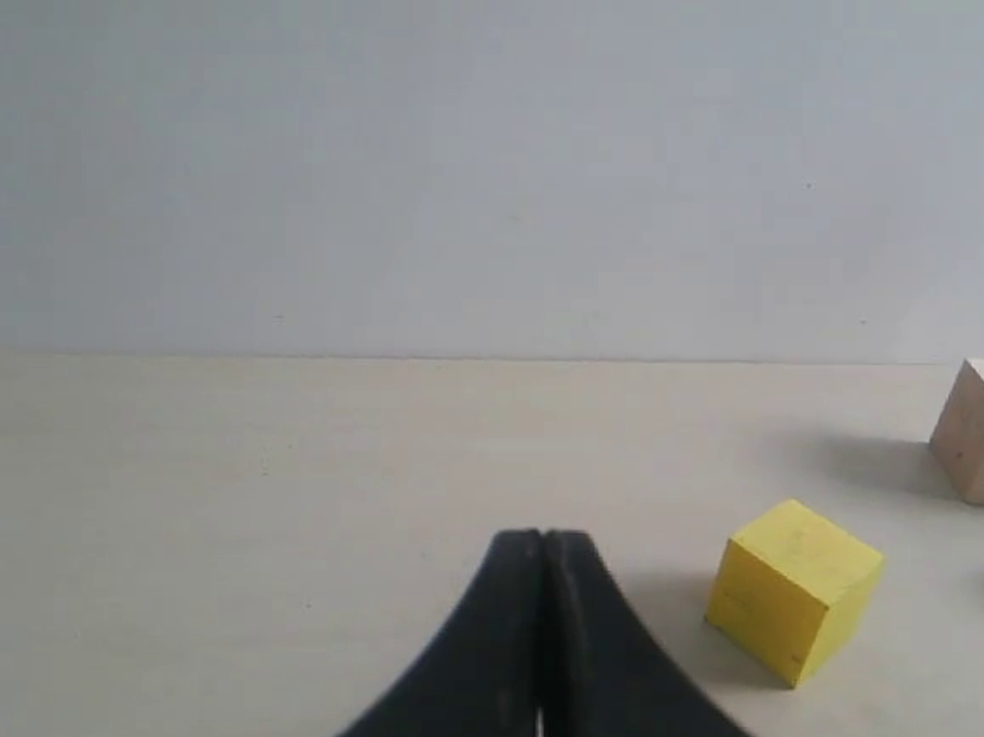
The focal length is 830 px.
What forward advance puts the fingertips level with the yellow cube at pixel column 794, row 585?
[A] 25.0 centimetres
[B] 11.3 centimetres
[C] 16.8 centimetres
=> [A]
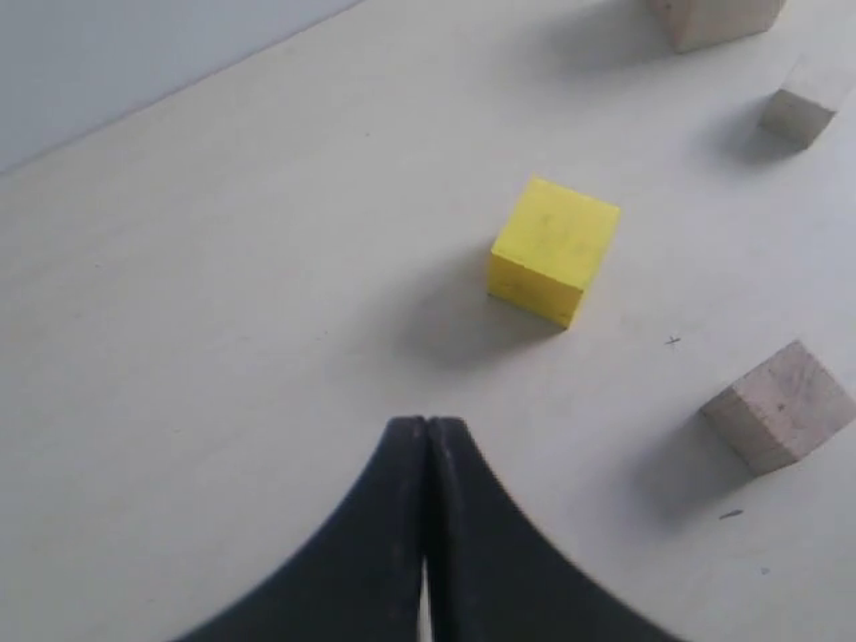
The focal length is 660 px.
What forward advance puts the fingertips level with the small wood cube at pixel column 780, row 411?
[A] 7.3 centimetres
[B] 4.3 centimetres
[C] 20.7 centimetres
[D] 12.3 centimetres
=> [C]
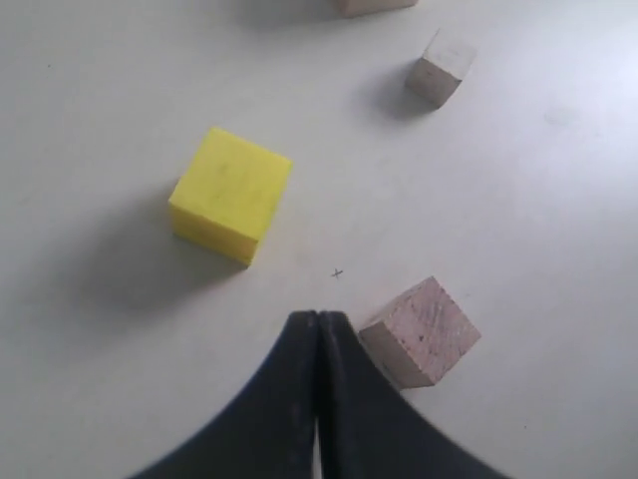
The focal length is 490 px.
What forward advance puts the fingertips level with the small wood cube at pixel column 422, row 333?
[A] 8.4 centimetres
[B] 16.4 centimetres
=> [B]
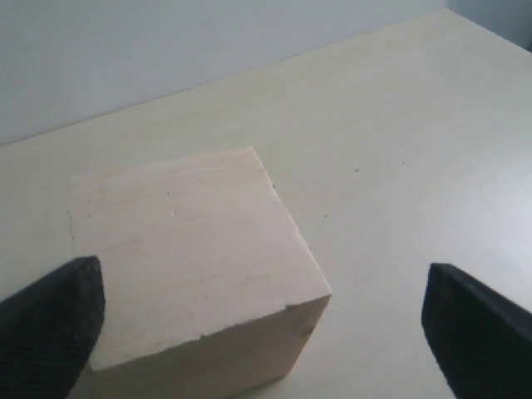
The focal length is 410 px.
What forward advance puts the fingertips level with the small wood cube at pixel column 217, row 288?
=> 1.1 centimetres
